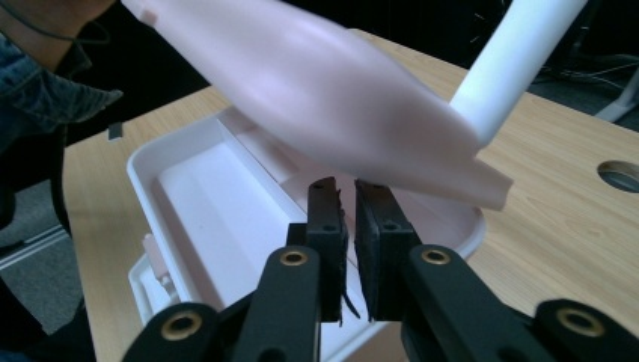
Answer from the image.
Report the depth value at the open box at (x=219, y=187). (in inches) 9.8 inches
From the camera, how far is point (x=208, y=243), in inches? 8.5 inches
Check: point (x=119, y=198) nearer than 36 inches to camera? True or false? true
